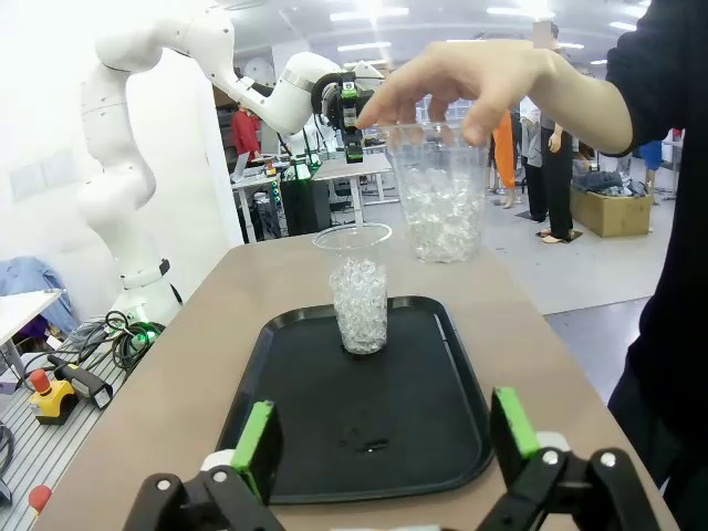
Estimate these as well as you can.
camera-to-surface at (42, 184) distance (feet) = 6.0
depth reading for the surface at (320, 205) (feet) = 10.1
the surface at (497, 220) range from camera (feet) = 12.4
